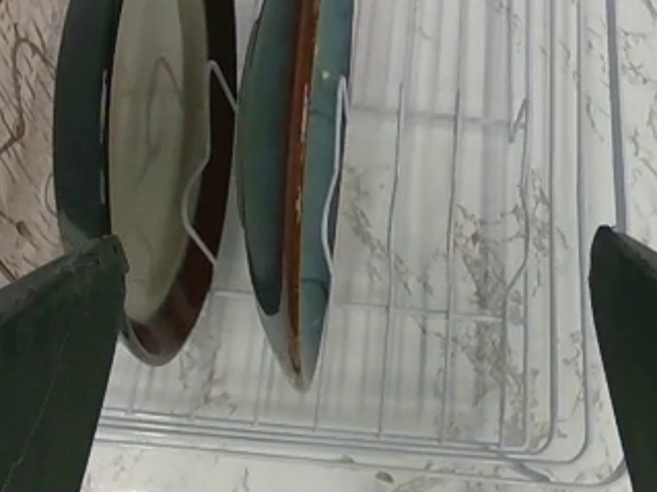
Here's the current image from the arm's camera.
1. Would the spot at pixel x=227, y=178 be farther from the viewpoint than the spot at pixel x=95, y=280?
Yes
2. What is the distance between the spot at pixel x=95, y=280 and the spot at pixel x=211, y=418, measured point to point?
11.5 inches
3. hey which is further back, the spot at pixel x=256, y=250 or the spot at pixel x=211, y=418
The spot at pixel x=211, y=418
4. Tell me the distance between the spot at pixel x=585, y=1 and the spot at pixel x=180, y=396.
13.4 inches
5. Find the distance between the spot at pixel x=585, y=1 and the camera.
19.5 inches
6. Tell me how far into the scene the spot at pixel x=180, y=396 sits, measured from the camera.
16.5 inches
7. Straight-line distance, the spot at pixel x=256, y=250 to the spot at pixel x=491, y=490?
8.7 inches
